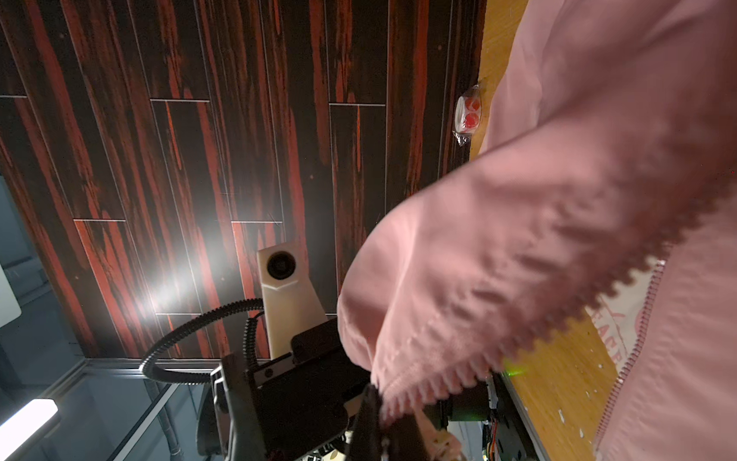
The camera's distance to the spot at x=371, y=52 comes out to 54.0 cm.
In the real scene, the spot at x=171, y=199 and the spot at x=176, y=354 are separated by 40.8 cm, point to point.
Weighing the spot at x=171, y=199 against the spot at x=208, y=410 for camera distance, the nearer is the spot at x=208, y=410.
